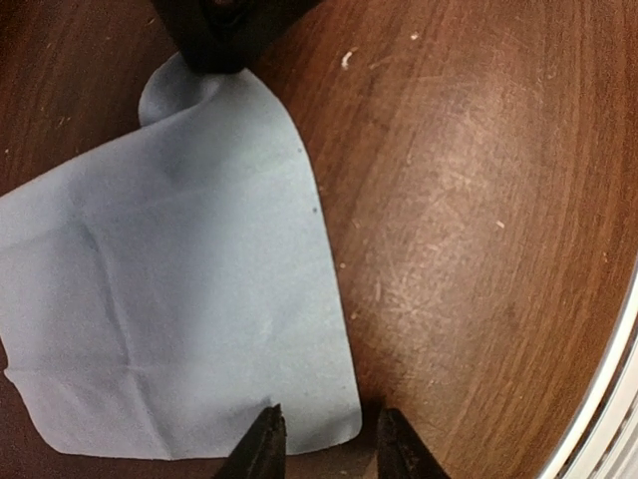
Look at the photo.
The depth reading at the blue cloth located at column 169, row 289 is ninety millimetres.
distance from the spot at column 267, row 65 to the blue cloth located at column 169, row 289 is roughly seventy millimetres
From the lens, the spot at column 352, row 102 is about eighty-seven millimetres away.
